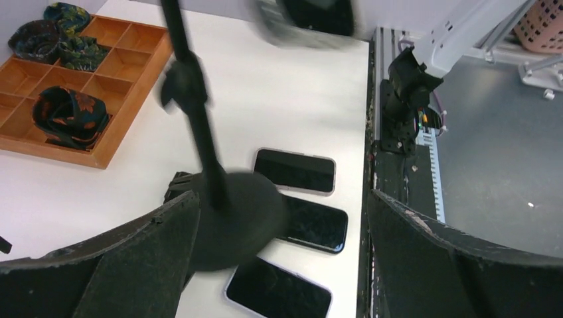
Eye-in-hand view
nearer to lens (the spot at pixel 458,172 / the spot at pixel 37,100) = spot at pixel 37,100
sensor-to-spot at pixel 151,90 distance (inches) = 23.8
the wooden tray at 119,66 z-depth (inches) = 24.4
greater camera distance (the spot at pixel 332,232, the spot at pixel 125,38) = spot at pixel 125,38
the spot at pixel 509,254 depth (from camera) (inches) = 2.7
distance between the spot at pixel 509,254 and the spot at pixel 151,90 (inches) = 25.8
viewer distance to the spot at pixel 119,276 (inches) = 3.0
